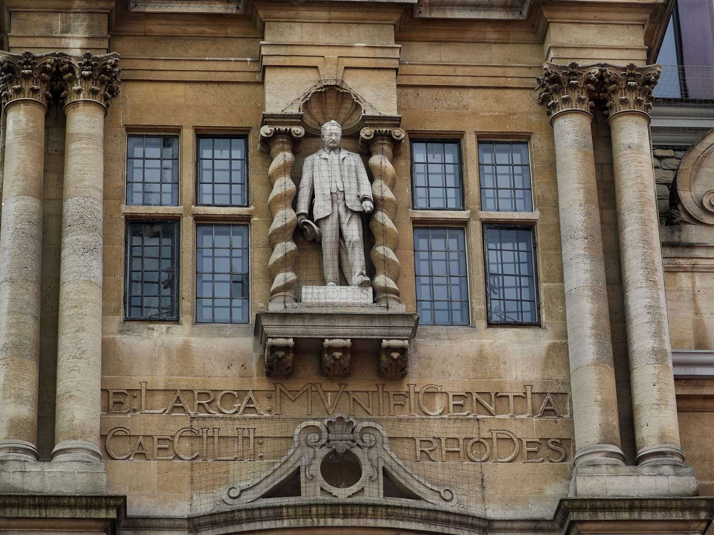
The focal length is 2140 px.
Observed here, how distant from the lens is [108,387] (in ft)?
81.8

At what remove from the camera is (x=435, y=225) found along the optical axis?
26.4m

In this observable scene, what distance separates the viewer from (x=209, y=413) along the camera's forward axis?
24.9 metres

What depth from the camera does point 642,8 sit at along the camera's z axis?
2724 cm

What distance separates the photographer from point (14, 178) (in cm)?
2553

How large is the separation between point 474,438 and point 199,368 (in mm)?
3326

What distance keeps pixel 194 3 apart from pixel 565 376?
6726 mm

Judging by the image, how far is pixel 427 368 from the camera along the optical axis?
25.3m

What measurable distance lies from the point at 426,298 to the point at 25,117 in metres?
5.33

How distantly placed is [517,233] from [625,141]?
5.74 feet

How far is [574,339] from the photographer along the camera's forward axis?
25.3 metres

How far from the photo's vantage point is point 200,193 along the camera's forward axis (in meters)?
26.5

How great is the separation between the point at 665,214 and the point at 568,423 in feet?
14.7

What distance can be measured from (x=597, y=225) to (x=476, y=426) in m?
2.94

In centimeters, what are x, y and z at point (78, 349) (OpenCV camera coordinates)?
(-319, 94, 2455)

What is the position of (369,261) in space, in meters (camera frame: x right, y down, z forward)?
(0.15, -0.07, 25.86)

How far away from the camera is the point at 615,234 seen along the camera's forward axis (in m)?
26.2

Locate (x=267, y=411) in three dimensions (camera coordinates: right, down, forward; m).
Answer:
(-1.04, 1.69, 24.96)
